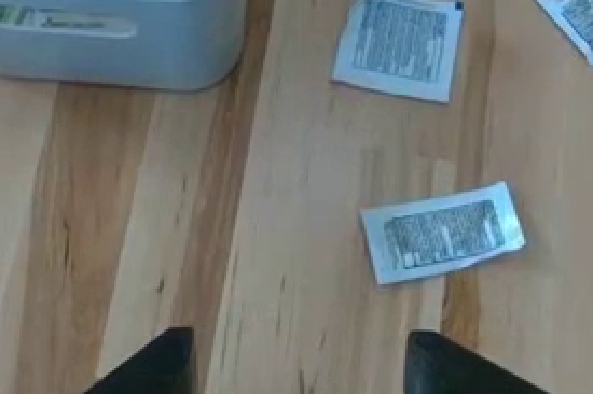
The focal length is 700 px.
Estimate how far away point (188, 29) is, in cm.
25.2
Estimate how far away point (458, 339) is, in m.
0.275
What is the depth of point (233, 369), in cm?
27.6
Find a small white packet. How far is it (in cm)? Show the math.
Pixel: (397, 48)
Opposite edges: (344, 34), (457, 54)
Size in the image = sqrt((457 - 344)^2 + (54 - 34)^2) = 115 px
True size: about 5.0 cm
Distance = focal length * true size / size in the image = 700 * 5.0 / 115 = 30.4 cm
